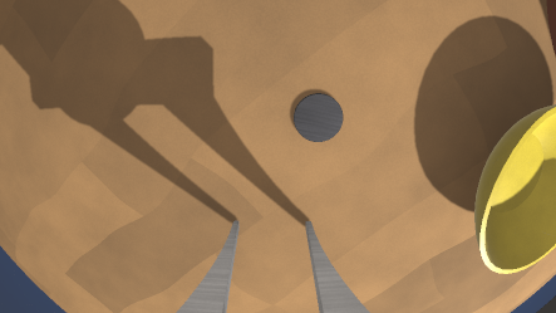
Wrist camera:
sideways and vertical correction to aim the gripper at the bowl @ <535, 186> in cm? Positive means right and down. [16.7, -1.8]
Estimate the vertical offset, in the gripper's own frame, from the end-effector axis to the coin @ <318, 117>. Measure in cm. Positive means down. -5.5
up or down, gripper frame, gripper line to point <35, 172>, how far
Measure in cm. Use signs: + is down. -2.6
Does the coin @ <318, 117> appear on the left or right relative to the tool tip? right
Relative to my fingertips, how far to the side is point <35, 172> in cm? Count right as positive. -15.2
